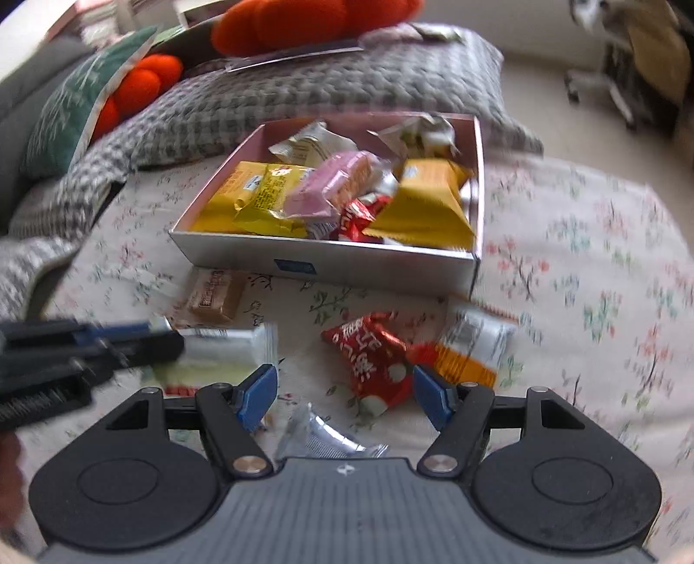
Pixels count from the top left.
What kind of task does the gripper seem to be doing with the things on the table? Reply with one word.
Sorting
Tell me: the white box at (390,267) or the silver wrapper at (325,438), which is nearer the camera?
The silver wrapper
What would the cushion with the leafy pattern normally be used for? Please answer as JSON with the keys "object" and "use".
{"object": "cushion", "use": "supporting or comforting someone who is sitting or resting"}
Estimate depth: the orange-and-white packet at (472,347).
18.2 cm
The brown packet at (215,297) vs the red candy packet at (372,360): is the first one nearer the camera? Return a boolean.
False
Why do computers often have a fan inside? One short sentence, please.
The fan moves air to carry heat away from parts like the processor.
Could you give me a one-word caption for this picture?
Snacks
